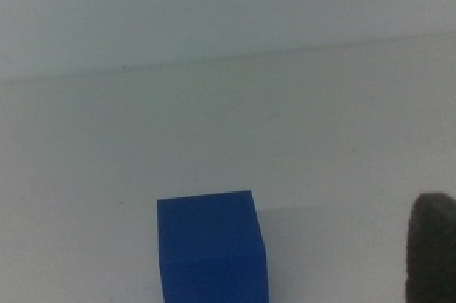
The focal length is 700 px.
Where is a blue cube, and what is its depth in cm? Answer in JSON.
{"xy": [212, 250], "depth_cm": 32.2}
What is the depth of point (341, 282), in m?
0.373
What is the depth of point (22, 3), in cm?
62.4
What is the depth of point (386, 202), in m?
0.430
